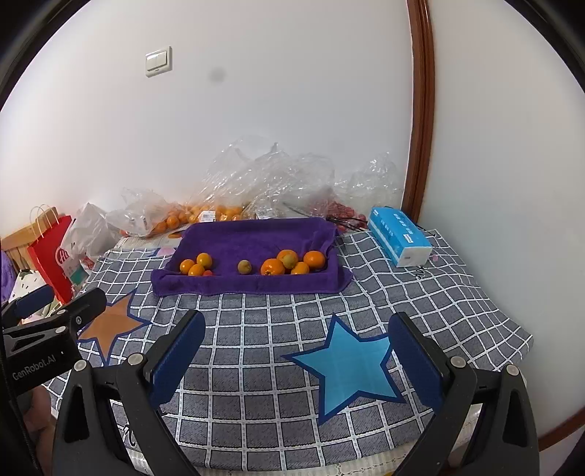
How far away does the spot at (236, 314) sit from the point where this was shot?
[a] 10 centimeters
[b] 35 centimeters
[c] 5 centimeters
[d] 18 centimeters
b
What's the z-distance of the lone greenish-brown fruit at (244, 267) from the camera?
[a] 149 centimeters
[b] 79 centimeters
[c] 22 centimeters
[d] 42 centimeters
d
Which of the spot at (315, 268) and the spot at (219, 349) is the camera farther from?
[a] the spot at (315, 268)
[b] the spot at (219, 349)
a
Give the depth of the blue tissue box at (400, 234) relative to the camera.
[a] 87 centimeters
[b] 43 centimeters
b
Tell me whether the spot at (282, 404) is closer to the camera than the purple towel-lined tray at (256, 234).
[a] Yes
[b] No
a
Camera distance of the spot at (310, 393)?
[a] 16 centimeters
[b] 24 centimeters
b
